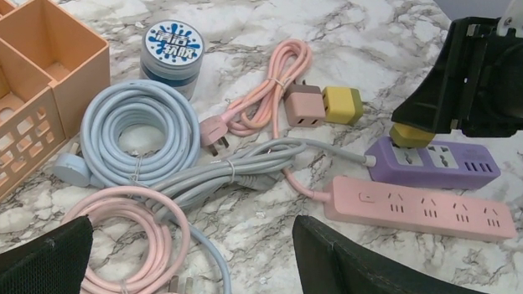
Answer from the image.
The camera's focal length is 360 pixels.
Which half of the frame is the better place to drop a tool that must not touch the plug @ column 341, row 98, right or left?

left

If the photo is trimmed a little at a time from the bottom, which of the pink power strip or the plug gets cut off first?

the pink power strip

With image rows numbered from the top starting at zero, is the row number of the plug smaller than that of the pink power strip?

yes

